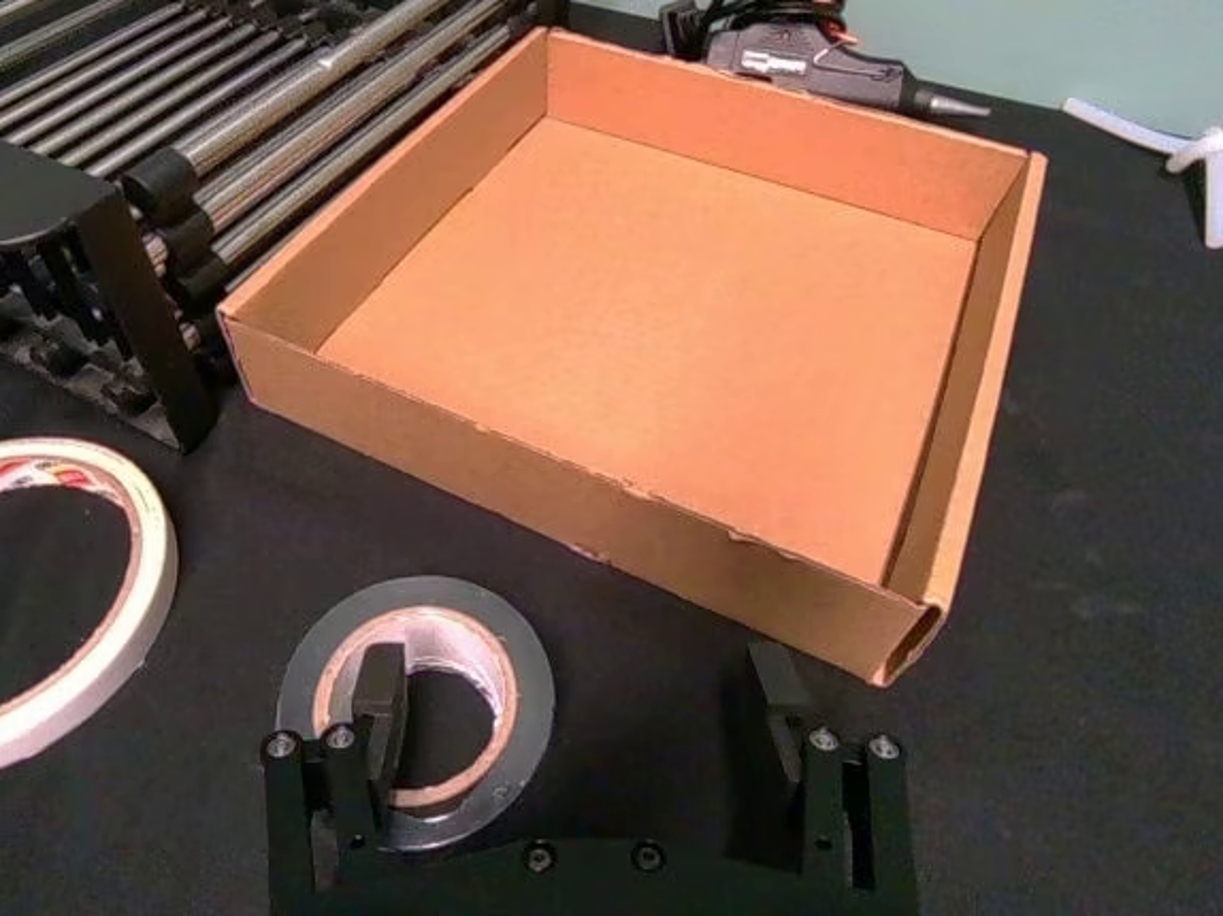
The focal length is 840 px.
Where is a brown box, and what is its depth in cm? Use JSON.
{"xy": [680, 314], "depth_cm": 29.0}
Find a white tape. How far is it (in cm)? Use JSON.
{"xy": [18, 729], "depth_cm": 18.6}
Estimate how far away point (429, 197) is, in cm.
31.0
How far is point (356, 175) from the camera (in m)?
0.29
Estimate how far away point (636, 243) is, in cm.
31.6
